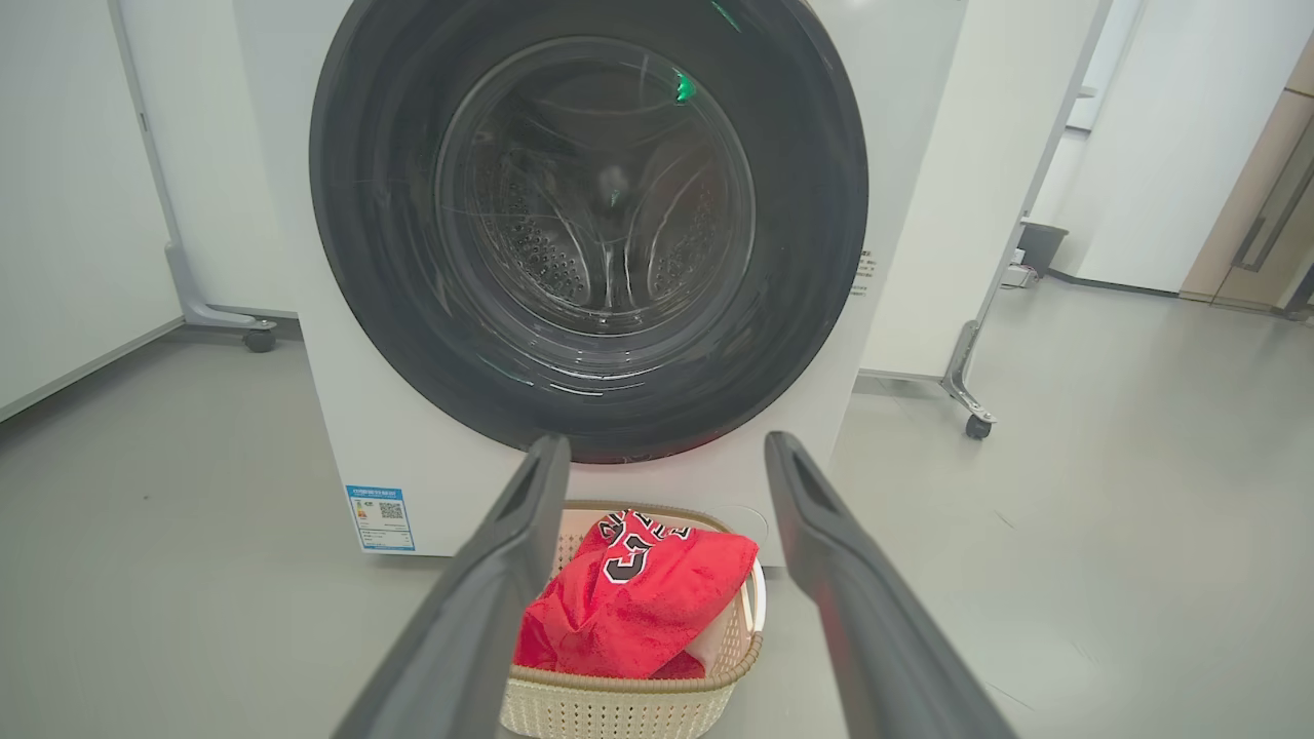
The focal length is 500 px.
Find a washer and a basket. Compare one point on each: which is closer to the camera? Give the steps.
Washer: at (590, 181), depth ≈ 49.9 cm
Basket: at (558, 706), depth ≈ 44.4 cm
Comparison: 44.4 < 49.9
Closer to the camera: basket
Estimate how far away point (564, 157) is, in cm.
48.8
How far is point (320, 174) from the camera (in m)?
0.422
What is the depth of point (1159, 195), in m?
2.557
